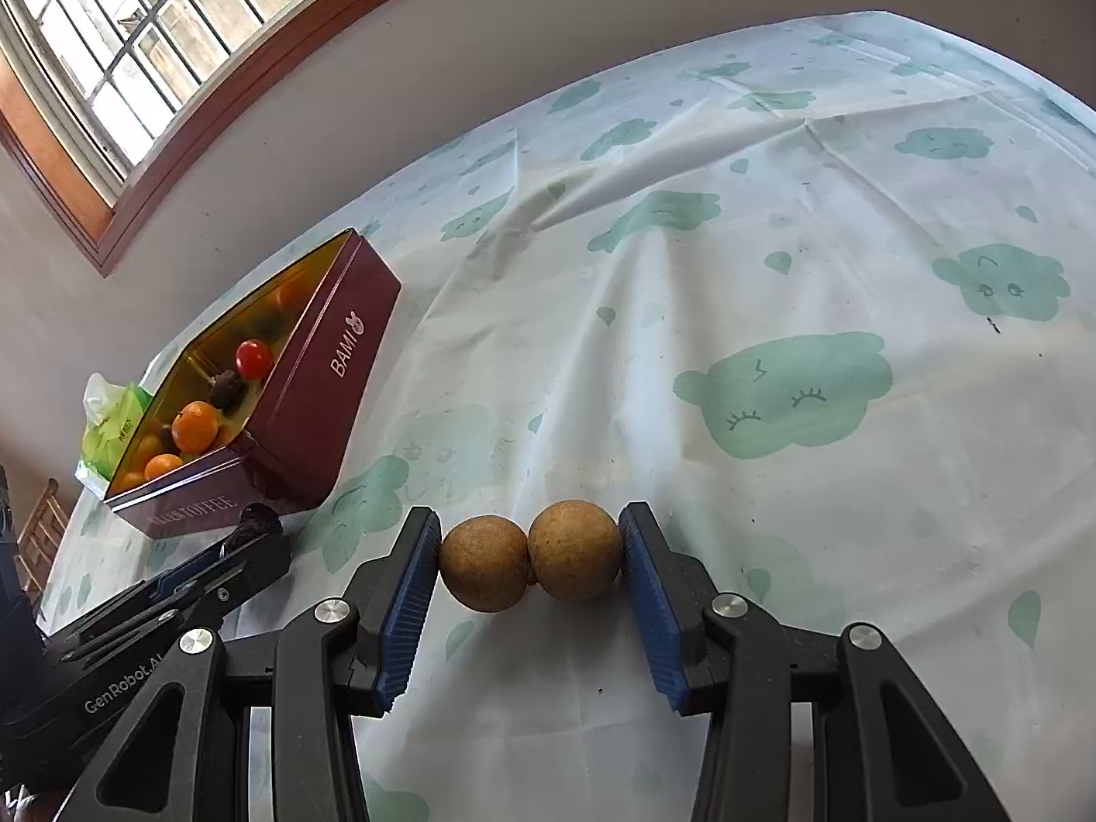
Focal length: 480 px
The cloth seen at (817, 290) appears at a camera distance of 0.145m.
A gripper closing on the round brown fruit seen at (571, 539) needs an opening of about 0.021m.
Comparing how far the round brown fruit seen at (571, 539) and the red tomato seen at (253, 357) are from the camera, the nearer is the round brown fruit.
